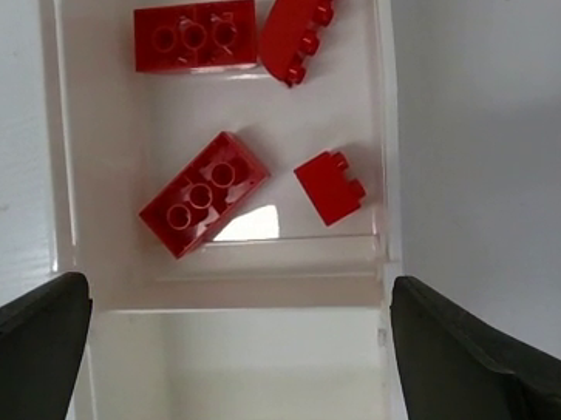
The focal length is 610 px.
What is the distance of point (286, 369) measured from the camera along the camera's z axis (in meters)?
0.33

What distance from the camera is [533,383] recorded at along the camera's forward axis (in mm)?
83

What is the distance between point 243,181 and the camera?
314 mm

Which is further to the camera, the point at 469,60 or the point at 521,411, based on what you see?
the point at 469,60

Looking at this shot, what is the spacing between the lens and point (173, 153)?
1.081 feet

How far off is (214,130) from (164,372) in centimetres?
13.9

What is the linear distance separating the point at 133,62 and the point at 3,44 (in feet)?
0.29

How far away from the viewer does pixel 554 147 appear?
0.30 meters

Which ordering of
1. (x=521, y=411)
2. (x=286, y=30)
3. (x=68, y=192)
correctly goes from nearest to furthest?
1. (x=521, y=411)
2. (x=68, y=192)
3. (x=286, y=30)

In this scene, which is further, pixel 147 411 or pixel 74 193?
pixel 147 411

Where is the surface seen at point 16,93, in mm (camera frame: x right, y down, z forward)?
(-154, -68, 348)

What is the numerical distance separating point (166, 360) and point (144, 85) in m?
0.15

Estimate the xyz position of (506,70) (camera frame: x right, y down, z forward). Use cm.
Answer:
(11.0, -6.9, 30.0)

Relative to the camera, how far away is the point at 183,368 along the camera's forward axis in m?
0.34

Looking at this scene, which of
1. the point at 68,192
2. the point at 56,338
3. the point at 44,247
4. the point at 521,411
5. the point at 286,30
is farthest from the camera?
the point at 44,247

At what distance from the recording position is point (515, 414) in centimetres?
7.8

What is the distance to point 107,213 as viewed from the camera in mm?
288

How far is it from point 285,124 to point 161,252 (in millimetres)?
98

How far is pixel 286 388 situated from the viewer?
0.33 meters

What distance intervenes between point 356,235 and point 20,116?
20.5cm

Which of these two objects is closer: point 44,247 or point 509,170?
point 509,170

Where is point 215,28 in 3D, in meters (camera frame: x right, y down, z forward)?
(-0.032, -0.090, 0.299)

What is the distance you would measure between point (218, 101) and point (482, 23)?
0.14 meters
